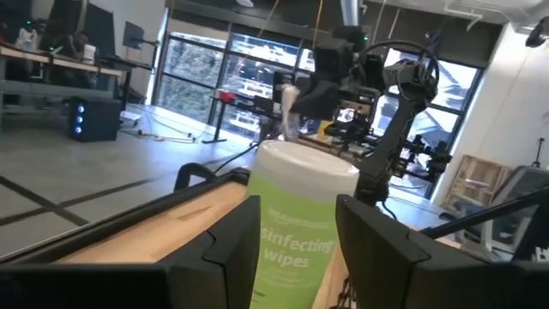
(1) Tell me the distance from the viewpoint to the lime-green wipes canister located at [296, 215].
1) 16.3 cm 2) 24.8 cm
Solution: 2)
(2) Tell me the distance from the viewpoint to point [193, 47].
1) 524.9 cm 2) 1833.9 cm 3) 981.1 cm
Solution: 1)
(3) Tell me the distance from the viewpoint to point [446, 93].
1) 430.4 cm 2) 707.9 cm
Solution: 1)
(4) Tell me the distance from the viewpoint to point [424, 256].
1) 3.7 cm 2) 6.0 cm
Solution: 2)
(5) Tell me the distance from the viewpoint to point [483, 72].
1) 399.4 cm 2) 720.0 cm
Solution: 1)
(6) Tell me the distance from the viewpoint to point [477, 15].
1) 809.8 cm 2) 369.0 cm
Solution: 2)
